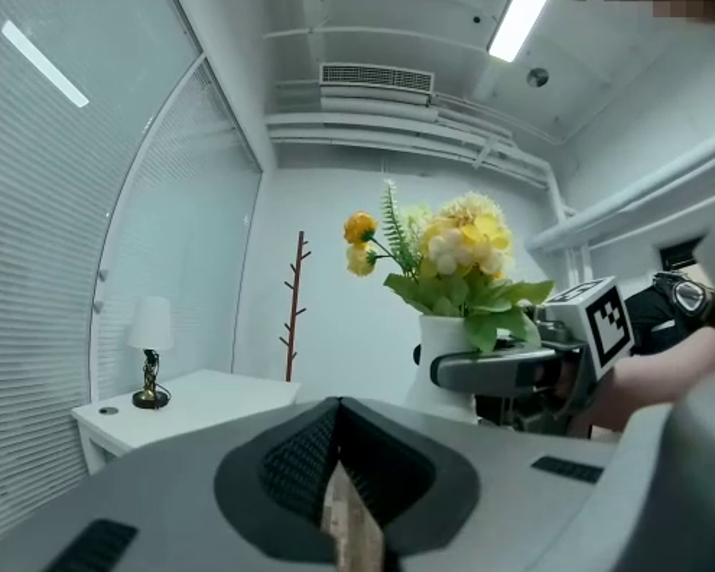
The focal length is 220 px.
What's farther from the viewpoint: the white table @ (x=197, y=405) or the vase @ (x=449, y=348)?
the white table
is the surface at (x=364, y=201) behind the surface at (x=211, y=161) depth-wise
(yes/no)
yes
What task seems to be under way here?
Someone seems to be using hand-held grippers to handle a white vase of flowers.
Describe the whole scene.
This is a wide-angle view from a gripper in a white room with pipes along the walls and ceiling. A white vase of yellow and orange flowers is by another gripper that has a black-and-white marker cube on it, with a person's arm at the right. On the left, a lamp with a white shade stands on a white table beside panels with blinds, and a reddish-brown coat stand is against the back wall.
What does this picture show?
It shows a gripper's view of a white room with a vase of yellow flowers next to a second gripper, a lamp on a white table and a wooden coat stand.
